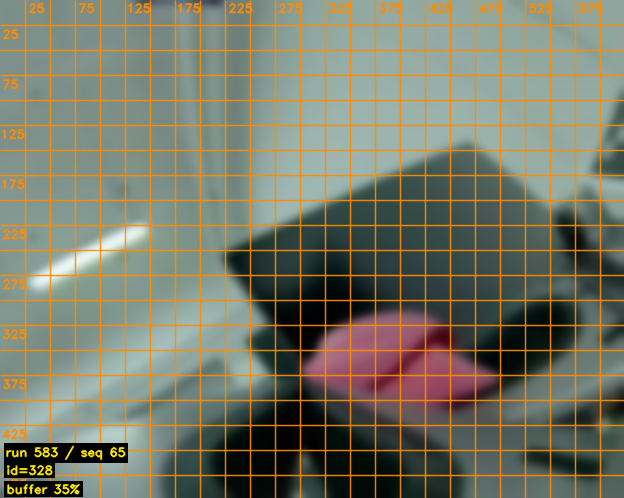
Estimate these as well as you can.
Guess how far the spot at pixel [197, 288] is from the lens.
308 cm

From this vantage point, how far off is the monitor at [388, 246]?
24 cm

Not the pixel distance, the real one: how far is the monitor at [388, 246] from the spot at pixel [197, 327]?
305 cm

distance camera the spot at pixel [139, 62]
139 cm

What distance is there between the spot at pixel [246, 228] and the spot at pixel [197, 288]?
109 cm

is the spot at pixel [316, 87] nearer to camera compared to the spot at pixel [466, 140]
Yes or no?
No

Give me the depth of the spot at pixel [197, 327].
274 cm

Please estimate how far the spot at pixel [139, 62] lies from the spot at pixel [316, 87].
145 cm

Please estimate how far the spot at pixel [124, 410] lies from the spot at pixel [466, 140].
405 cm

